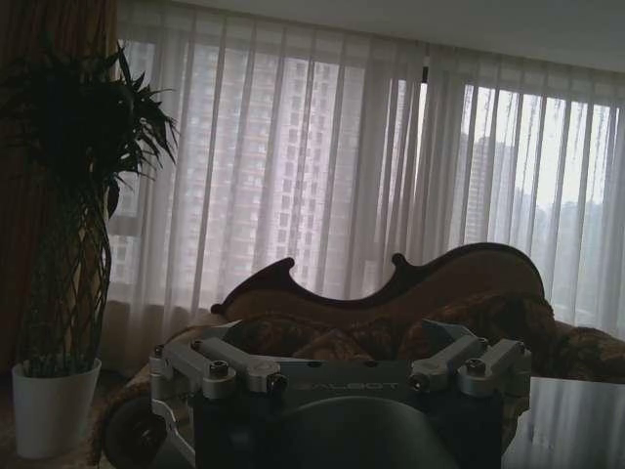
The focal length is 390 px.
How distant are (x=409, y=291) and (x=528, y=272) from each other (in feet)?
2.039

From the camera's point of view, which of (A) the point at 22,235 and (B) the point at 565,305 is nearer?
(A) the point at 22,235

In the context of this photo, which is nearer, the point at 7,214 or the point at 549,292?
the point at 7,214

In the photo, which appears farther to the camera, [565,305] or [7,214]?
[565,305]

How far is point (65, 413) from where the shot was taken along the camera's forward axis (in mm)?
1575

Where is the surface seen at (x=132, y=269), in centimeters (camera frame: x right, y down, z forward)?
(-112.8, 18.4, 237.2)

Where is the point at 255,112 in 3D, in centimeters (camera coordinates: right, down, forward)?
(-37.2, -79.2, 240.8)

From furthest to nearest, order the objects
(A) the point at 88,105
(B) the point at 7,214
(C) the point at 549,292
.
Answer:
(C) the point at 549,292 > (B) the point at 7,214 > (A) the point at 88,105

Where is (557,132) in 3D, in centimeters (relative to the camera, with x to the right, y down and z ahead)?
(167.0, -73.8, 264.2)

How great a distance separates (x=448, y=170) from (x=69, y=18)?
2440 mm

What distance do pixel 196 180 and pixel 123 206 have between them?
18.70 inches

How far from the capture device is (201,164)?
238.1 centimetres

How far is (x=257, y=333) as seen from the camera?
5.157 feet

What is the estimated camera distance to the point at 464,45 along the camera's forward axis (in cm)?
233.7

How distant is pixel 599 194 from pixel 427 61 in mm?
1518

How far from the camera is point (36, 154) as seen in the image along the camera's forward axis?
1553 mm

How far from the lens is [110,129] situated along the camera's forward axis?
5.197 ft

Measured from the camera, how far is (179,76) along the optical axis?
2367 mm

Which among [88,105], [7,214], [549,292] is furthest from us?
[549,292]

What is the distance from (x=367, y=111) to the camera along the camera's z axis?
2488mm

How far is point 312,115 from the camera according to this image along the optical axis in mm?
2447

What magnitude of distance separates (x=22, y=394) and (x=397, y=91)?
2.530 metres

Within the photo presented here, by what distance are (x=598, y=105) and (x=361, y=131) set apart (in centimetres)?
170.1
